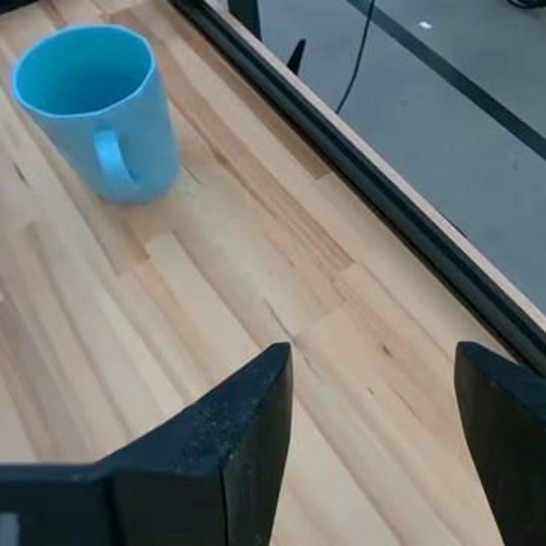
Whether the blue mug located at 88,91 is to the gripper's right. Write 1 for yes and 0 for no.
0

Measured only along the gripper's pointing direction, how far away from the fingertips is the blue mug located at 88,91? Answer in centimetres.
Still 28.8 centimetres.

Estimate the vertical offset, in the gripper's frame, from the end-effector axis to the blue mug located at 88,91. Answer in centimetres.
Move 5.6 centimetres up.

